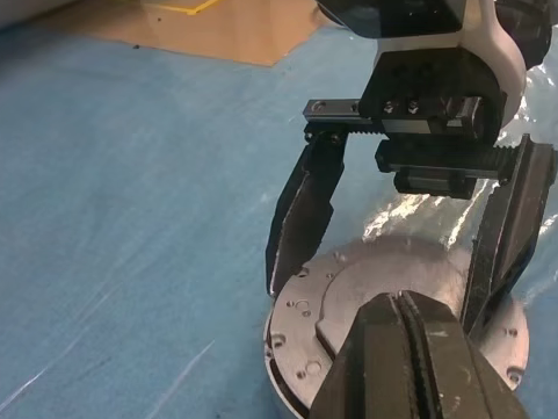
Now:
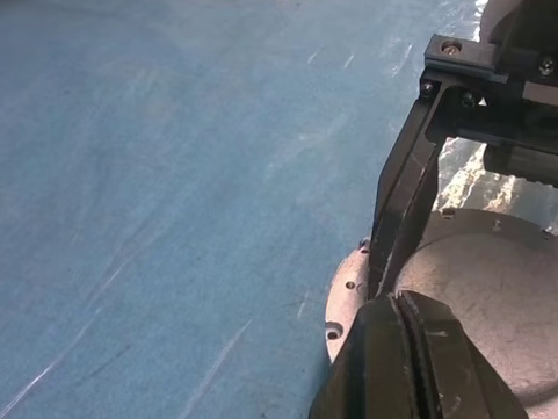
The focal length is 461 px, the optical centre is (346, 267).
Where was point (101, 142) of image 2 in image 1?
[102, 187]
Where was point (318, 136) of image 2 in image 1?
hidden
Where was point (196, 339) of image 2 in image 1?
[168, 353]
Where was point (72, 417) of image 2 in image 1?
[57, 414]
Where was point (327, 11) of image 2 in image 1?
[307, 80]
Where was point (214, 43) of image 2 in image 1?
[206, 105]
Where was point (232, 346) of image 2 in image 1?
[197, 359]
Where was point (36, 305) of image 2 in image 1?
[34, 322]
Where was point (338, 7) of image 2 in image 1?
[317, 78]
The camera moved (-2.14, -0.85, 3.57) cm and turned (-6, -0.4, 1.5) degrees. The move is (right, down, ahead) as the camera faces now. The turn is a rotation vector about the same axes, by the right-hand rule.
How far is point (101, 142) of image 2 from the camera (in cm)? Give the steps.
Same point in image 1: (102, 187)
Lens distortion: small
Without the rotation = (102, 187) rotated by (6, 0.4, -1.5) degrees = (98, 143)
Disparity in x = 98 − 101 = -3 px, too small to triangulate
Estimated depth ≈ 25.4 cm
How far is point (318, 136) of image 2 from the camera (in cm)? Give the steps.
Same point in image 1: hidden, so can't triangulate
Estimated depth ≈ 25.2 cm
